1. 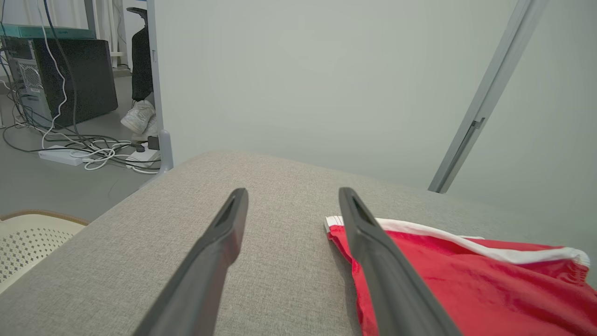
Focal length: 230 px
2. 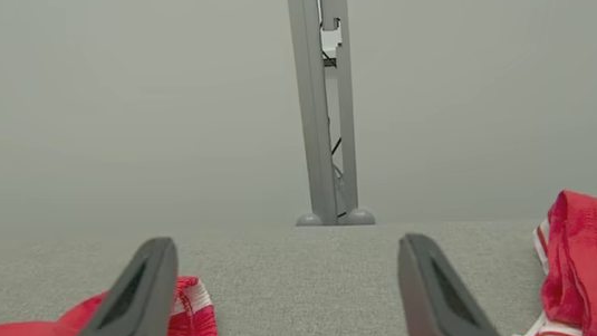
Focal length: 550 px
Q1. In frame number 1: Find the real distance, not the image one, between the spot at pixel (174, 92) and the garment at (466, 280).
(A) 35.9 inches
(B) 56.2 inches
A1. (A)

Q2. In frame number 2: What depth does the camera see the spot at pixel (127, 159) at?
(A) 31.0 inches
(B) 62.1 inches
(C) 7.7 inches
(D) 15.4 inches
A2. (A)

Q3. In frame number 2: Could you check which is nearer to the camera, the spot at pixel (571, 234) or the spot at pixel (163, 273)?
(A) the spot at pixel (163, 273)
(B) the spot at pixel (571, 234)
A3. (A)

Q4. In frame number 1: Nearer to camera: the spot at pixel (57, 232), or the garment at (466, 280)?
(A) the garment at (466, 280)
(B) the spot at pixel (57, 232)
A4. (A)

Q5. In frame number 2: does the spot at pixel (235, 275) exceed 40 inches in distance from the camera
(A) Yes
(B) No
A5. (B)

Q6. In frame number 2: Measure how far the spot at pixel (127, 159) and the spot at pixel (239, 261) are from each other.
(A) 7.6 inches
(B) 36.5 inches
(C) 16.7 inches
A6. (C)

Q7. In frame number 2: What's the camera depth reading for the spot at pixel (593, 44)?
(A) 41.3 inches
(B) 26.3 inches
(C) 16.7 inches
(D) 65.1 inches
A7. (B)

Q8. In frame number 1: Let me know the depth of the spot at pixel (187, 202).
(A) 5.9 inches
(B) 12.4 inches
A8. (B)

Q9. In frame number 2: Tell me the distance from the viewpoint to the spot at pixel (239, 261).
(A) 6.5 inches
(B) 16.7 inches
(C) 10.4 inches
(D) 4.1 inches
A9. (B)

